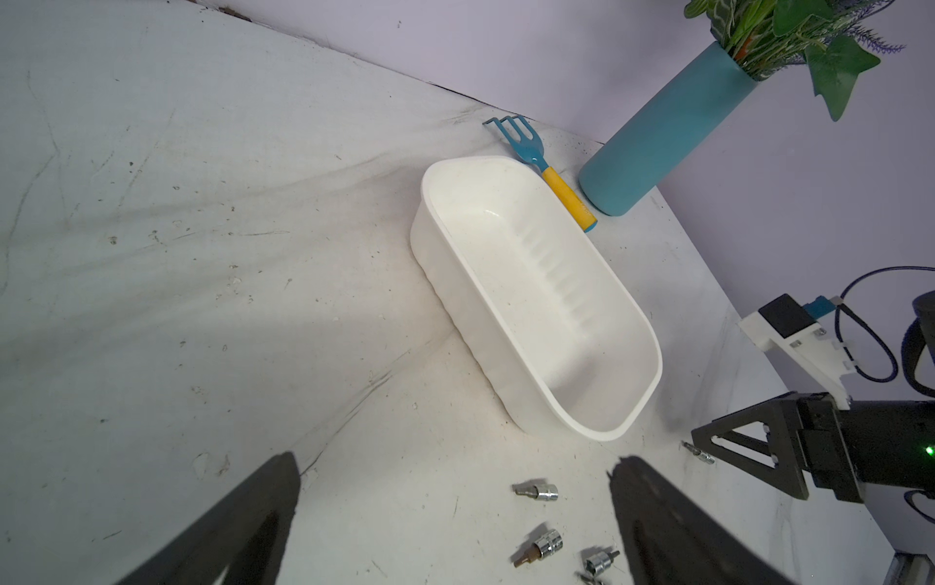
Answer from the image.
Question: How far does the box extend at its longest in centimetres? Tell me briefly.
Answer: About 24.4 cm.

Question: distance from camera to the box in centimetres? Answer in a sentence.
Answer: The depth is 26.7 cm.

